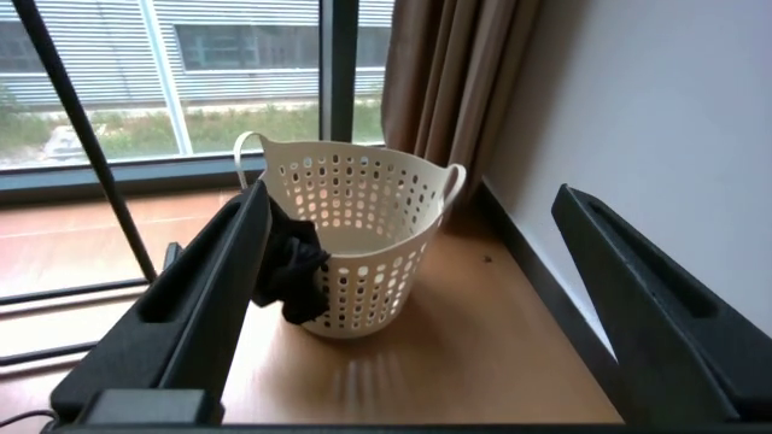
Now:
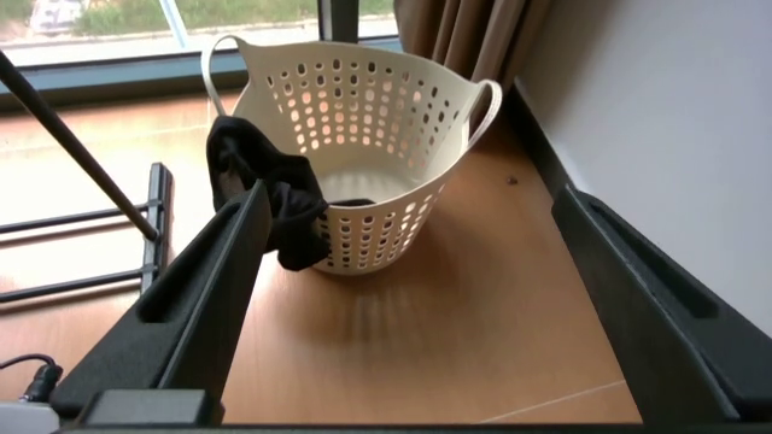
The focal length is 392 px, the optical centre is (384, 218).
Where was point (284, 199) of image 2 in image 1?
[294, 249]
